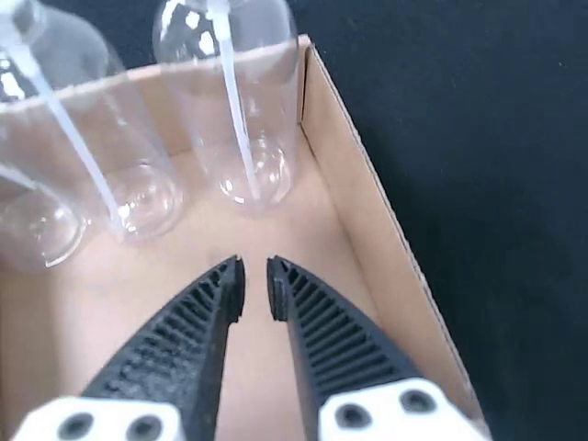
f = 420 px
Q: How far off is point (345, 255) from whoever took this picture? Answer in a sentence.
A: The depth is 0.179 metres.
Q: Estimate the camera's range to point (384, 42). Tell me briefly.
A: Roughly 0.231 metres from the viewpoint.
Q: Are the camera and point (508, 237) less than 0.082 metres apart? Write 1 for yes and 0 for no.
A: 0
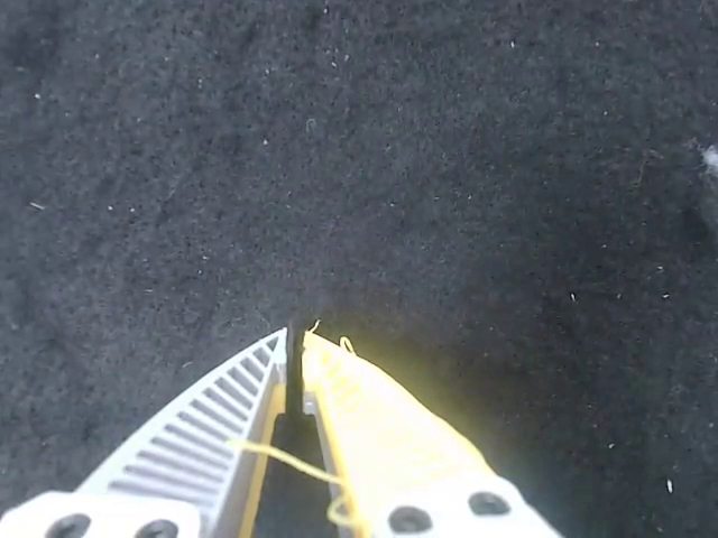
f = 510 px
Q: How far off is point (56, 197) from whoever took this picture? Answer in a sentence.
A: The depth is 0.134 metres.
Q: Estimate the camera's range to point (43, 456). Tell me briefly.
A: Roughly 0.129 metres from the viewpoint.
Q: Are the camera and point (134, 161) less than 0.3 metres apart? Write 1 for yes and 0 for no.
A: 1
